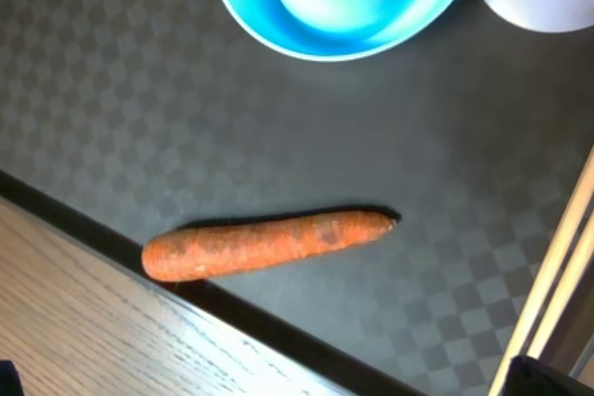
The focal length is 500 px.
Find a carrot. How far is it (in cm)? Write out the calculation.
Pixel: (197, 253)
Edge pixels: (142, 260), (389, 229)
Size in the image = sqrt((389 - 142)^2 + (260 - 229)^2) = 249 px
Real size: about 13.2 cm
Distance from the camera = focal length * real size / size in the image = 500 * 13.2 / 249 = 26.5 cm
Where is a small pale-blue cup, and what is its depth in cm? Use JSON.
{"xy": [314, 32], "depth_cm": 23.6}
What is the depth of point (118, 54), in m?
0.296
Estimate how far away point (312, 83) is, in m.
0.260
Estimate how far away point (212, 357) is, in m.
0.294
